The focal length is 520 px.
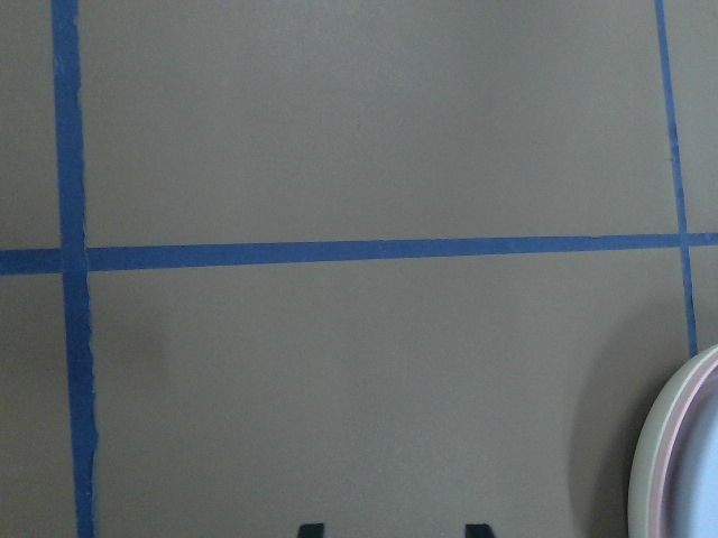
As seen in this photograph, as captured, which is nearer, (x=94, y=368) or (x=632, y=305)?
(x=94, y=368)

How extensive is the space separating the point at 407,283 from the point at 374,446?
87mm

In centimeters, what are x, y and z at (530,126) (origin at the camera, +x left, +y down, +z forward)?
(-10.7, -9.2, 32.8)

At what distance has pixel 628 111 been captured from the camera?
1.213ft

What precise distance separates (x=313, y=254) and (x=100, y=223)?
3.77 inches

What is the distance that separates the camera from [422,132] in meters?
0.292

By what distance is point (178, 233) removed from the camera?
0.232 metres

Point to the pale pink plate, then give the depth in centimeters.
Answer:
[668,483], 34.0 centimeters

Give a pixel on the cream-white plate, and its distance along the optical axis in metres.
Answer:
(642, 483), 0.322 metres

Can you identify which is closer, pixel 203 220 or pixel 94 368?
pixel 94 368

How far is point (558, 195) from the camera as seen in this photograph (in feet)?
1.098

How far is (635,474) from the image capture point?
1.081 ft

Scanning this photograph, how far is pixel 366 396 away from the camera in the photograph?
0.876 feet

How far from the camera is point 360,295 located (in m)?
0.269

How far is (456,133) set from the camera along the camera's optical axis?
0.302 metres

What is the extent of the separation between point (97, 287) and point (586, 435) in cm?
29.5

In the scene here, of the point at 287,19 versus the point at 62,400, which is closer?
the point at 62,400

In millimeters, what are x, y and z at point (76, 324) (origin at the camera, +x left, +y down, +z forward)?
(115, 21, 213)

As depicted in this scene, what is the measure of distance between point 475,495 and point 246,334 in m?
0.159
